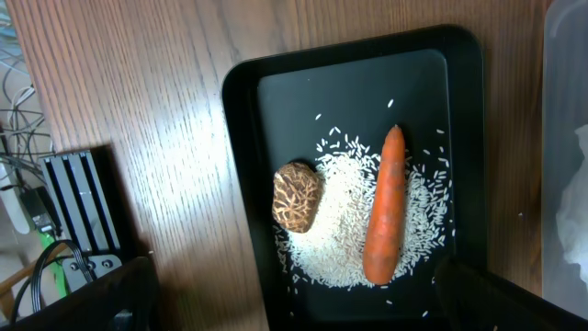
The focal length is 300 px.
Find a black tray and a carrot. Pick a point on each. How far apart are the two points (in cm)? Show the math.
Black tray: at (417, 67), depth ≈ 23.7 cm
Carrot: at (384, 234), depth ≈ 24.8 cm
Difference in the image plane ≈ 13.8 cm
Depth difference = 24.8 - 23.7 = 1.1 cm
Total distance = √(difference in the image plane² + depth difference²) = √(13.8² + 1.1²) = 13.8 cm
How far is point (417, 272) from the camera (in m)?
0.280
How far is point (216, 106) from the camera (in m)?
0.272
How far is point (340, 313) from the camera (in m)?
0.303
